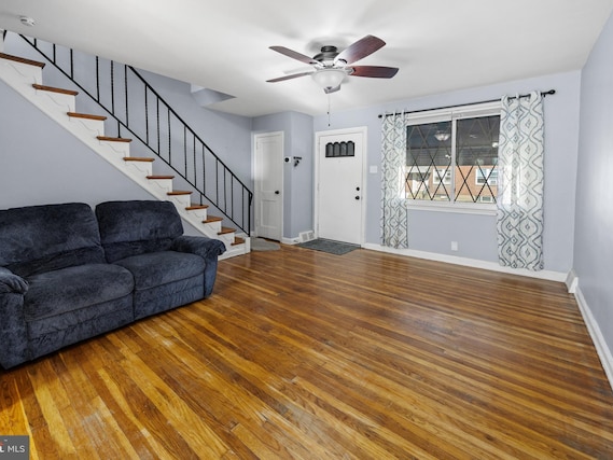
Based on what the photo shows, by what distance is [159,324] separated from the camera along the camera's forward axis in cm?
291

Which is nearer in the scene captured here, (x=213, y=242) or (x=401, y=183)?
(x=213, y=242)

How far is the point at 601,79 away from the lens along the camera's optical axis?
9.59 ft

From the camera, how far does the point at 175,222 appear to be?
3848 millimetres

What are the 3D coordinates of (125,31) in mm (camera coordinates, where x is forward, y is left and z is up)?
(3009, 1621, 1773)

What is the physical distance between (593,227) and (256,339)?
307 centimetres

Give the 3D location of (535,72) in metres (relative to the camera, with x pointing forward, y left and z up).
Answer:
(4.06, -2.69, 1.85)

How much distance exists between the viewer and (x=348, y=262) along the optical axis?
16.6ft

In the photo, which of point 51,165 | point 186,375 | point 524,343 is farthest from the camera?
point 51,165

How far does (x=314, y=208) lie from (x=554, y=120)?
154 inches

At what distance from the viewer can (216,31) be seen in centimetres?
300

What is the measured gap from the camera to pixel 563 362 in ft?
7.90

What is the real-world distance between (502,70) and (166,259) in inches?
167

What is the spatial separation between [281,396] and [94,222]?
2.52 metres

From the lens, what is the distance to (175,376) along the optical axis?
216 cm

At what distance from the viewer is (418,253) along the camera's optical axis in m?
5.40

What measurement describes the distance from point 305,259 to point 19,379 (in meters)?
3.66

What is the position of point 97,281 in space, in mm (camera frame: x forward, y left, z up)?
(2585, 1610, -398)

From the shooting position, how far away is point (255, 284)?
3.99 m

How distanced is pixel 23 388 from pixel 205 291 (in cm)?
163

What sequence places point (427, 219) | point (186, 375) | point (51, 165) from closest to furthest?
point (186, 375) < point (51, 165) < point (427, 219)

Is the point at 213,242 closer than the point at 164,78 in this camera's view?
Yes

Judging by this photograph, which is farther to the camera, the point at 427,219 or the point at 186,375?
the point at 427,219
